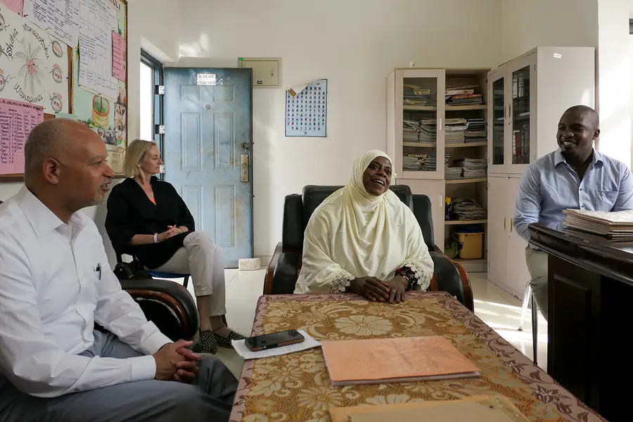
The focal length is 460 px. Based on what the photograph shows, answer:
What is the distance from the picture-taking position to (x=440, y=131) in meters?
4.32

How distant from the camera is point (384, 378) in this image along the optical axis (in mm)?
965

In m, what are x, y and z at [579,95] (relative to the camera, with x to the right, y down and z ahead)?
(1.86, -0.82, 3.24)

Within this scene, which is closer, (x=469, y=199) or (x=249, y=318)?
(x=249, y=318)

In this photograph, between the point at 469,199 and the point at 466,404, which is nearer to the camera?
the point at 466,404

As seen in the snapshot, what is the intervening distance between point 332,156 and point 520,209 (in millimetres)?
2520

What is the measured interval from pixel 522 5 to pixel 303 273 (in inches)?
143

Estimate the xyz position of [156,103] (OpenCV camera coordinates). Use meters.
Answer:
(-1.60, -1.07, 4.57)

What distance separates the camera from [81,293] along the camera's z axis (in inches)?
52.0

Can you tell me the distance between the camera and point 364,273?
2.05m

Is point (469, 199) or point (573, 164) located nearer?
point (573, 164)

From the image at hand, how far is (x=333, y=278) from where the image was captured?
6.11 feet

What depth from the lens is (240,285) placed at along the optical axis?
4035mm

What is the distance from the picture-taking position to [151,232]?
8.90 ft

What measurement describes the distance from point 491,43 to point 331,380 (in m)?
4.61

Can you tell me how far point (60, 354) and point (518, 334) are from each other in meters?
2.59

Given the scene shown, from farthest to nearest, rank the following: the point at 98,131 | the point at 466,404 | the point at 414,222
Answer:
the point at 98,131
the point at 414,222
the point at 466,404

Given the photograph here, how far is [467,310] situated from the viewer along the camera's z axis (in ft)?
4.73

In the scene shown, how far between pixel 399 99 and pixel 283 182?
144 cm

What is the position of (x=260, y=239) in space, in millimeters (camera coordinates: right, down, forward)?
(-589, 300, 4824)

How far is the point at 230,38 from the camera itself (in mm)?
4672

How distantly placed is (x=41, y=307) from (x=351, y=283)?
1.06m

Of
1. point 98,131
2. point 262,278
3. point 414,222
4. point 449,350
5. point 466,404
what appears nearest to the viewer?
point 466,404
